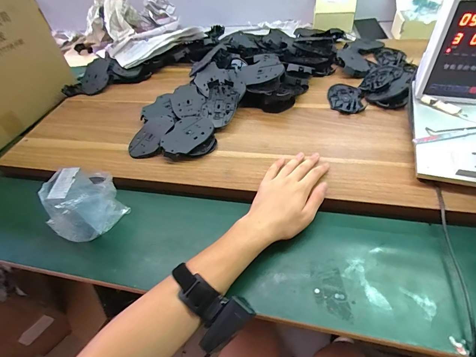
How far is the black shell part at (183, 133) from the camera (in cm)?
54.7
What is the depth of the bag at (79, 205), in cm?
45.2
